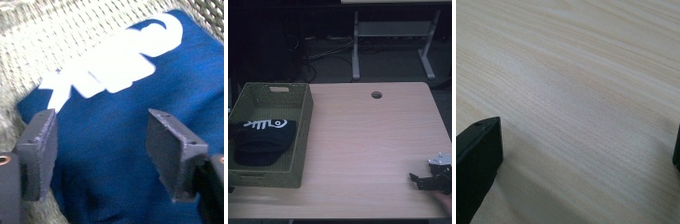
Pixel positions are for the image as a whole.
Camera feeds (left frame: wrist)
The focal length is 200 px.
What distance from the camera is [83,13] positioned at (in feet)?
0.870

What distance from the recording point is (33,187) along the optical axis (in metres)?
0.071

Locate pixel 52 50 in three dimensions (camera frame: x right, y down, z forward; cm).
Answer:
(-7.3, -7.6, 24.3)

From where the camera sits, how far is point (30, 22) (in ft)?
0.832

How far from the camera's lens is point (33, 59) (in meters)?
0.237

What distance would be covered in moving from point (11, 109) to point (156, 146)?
14.0cm

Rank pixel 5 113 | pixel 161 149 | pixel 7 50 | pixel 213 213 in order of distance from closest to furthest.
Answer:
pixel 213 213, pixel 161 149, pixel 5 113, pixel 7 50

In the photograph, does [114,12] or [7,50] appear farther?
[114,12]

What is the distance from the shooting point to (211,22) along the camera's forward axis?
10.41 inches

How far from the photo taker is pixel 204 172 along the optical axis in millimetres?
71

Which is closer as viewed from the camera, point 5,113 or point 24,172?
point 24,172

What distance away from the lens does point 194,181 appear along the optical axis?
77 mm

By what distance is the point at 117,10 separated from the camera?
27.1 centimetres

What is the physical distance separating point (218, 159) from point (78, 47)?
215 mm

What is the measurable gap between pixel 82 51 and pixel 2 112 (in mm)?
133

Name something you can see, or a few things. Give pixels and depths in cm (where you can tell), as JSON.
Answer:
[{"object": "garment", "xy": [166, 93]}, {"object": "basket", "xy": [2, 56], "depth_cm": 23.4}]

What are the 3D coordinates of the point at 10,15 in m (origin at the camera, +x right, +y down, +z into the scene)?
(-0.136, -0.130, 0.255)
